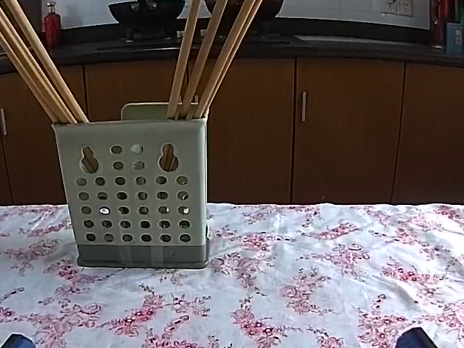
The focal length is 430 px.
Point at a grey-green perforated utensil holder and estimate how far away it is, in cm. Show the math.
Location: (139, 210)
Edges: (129, 104), (132, 266)
Size in pixels = √((132 - 129)² + (266 - 104)²) = 162 px
Real size ≈ 15.1 cm
Distance = focal length · real size / size in pixels = 430 · 15.1 / 162 = 40.1 cm
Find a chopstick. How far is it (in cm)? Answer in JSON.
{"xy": [196, 73], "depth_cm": 30.5}
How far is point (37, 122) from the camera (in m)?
1.48
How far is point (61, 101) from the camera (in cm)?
32.8
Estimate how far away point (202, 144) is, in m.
0.34
